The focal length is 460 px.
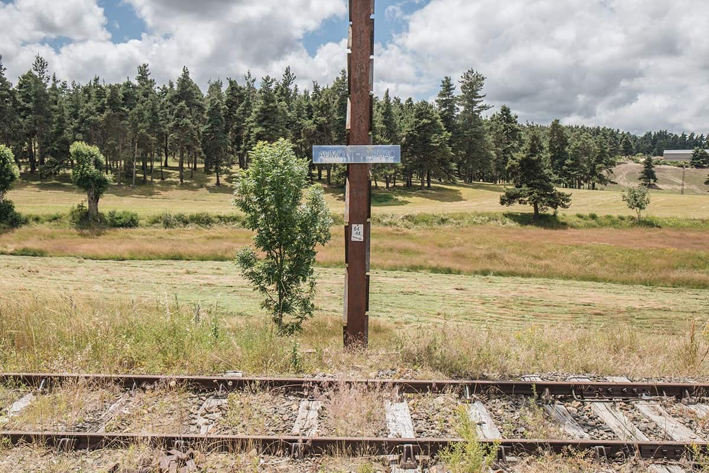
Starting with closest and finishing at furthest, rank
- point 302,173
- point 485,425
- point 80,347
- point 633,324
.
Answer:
point 485,425 < point 80,347 < point 302,173 < point 633,324

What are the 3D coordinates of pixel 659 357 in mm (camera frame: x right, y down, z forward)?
(5059, 2007, 7703)

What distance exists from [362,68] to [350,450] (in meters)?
6.21

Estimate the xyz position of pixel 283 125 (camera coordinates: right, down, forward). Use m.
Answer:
(-12.22, -19.02, 79.62)

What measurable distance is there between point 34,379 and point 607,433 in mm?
7470

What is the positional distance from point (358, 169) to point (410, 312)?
1328 centimetres

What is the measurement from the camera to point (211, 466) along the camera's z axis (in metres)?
4.64

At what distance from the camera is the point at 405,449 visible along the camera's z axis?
488 centimetres

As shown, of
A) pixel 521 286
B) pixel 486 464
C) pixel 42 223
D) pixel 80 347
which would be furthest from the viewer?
pixel 42 223

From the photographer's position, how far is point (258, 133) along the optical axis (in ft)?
249

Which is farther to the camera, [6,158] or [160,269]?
[6,158]

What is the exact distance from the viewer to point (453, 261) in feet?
116

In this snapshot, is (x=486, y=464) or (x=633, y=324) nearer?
(x=486, y=464)

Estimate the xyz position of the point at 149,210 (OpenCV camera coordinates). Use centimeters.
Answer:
(-2253, -283, 5103)

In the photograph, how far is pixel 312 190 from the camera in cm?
1309

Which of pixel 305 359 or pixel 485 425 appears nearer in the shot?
pixel 485 425

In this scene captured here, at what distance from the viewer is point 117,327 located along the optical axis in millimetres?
7703

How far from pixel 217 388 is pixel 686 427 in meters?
5.97

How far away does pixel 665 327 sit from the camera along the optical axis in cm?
1881

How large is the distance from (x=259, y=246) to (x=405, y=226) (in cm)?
3764

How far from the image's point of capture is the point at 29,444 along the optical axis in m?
4.99

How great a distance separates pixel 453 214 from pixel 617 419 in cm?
4927

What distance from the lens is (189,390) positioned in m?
6.28
